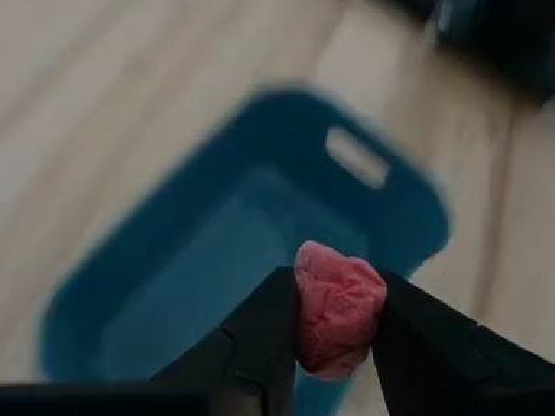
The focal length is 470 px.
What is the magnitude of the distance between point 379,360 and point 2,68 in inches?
9.08

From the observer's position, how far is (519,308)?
0.26 meters

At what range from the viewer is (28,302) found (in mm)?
192

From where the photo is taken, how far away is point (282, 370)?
2.92 inches

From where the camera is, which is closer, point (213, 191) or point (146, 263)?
point (146, 263)

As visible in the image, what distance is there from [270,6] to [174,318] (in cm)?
21.2

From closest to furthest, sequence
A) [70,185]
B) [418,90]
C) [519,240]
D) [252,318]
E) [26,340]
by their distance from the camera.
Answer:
[252,318] < [26,340] < [70,185] < [519,240] < [418,90]

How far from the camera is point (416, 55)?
330 mm

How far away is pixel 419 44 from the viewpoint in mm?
336

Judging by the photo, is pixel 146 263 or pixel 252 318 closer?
pixel 252 318

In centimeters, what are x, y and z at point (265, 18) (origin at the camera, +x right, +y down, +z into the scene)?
(-0.8, -12.2, 30.1)

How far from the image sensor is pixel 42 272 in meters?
0.20

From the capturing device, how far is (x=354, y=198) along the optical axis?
0.23 meters

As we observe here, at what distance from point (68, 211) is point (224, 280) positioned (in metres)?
0.08

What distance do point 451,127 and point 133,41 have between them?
20.6cm

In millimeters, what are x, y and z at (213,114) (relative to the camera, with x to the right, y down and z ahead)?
(-35, -51, 257)

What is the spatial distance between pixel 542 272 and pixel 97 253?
0.26m

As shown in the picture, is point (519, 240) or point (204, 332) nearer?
point (204, 332)

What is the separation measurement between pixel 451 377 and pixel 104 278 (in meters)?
0.14

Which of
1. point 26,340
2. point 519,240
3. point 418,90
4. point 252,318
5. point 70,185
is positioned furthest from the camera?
point 418,90

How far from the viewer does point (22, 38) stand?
9.55 inches

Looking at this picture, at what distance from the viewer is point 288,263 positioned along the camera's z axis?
0.754 ft

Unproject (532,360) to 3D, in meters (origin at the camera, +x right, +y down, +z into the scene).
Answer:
(0.035, 0.021, 0.063)
